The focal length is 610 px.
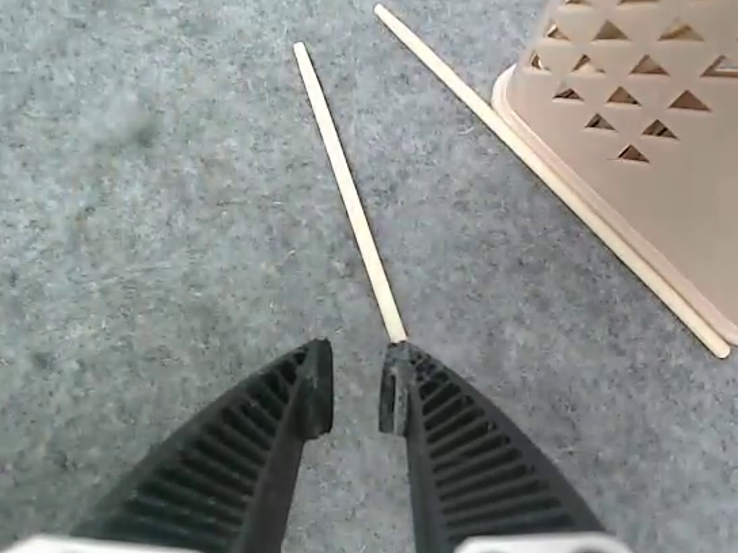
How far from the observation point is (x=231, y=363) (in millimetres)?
202

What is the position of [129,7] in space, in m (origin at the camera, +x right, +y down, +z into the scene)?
(-0.094, -0.106, 0.241)

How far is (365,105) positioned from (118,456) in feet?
0.500

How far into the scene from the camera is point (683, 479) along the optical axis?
209 mm

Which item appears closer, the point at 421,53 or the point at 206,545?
the point at 206,545

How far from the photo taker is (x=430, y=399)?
0.378 feet

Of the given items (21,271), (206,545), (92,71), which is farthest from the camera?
(92,71)

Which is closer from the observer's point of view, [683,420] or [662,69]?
[662,69]

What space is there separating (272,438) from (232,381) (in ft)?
0.328

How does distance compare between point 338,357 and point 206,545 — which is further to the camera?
point 338,357

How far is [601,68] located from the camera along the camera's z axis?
0.637 feet

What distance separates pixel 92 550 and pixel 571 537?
5.8 centimetres

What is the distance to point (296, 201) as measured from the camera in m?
0.224

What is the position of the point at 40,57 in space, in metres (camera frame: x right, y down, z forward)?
(-0.122, -0.081, 0.229)

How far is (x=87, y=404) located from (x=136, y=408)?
1.5 centimetres

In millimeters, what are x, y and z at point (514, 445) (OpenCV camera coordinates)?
(24, 27, 100)

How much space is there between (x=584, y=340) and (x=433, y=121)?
0.336 ft

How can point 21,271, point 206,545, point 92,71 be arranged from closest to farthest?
point 206,545, point 21,271, point 92,71

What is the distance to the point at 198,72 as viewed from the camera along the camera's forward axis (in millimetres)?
236

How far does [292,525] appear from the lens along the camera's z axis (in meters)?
0.188

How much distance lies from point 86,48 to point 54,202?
64 mm

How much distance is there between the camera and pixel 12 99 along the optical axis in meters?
0.222

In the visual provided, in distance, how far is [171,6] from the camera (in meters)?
0.244
